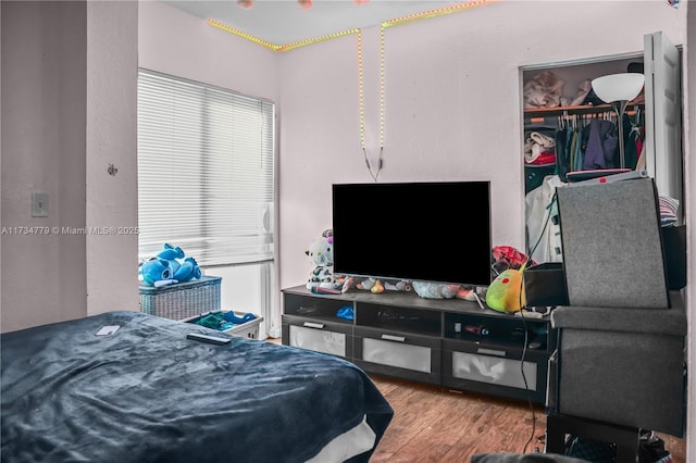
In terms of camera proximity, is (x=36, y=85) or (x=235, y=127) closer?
(x=36, y=85)

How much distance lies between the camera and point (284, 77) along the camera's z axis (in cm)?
436

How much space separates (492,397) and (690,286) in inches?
78.2

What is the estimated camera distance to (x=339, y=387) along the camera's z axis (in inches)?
59.7

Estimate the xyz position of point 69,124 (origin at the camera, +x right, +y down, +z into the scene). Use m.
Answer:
(-1.31, -0.50, 2.31)

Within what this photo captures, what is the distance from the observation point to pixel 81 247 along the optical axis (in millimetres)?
2277

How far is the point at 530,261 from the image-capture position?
2.84 m

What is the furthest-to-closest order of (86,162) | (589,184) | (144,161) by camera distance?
(144,161) > (86,162) > (589,184)

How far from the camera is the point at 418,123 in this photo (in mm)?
3711

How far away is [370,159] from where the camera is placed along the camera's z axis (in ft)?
12.9

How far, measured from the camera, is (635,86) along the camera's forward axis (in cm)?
272

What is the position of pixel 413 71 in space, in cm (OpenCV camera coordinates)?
(49, -121, 371)

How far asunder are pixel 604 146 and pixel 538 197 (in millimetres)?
521

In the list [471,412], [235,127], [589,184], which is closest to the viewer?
[589,184]

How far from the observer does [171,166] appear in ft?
11.5

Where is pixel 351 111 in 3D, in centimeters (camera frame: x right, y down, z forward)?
(3, -98, 401)

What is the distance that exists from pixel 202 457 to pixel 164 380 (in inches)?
16.0

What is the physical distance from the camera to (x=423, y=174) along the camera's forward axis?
370cm

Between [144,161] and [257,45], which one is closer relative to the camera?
[144,161]

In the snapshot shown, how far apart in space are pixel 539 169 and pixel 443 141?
2.38 feet

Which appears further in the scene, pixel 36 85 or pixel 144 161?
pixel 144 161

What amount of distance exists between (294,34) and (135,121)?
6.43 feet

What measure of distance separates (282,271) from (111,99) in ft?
7.67
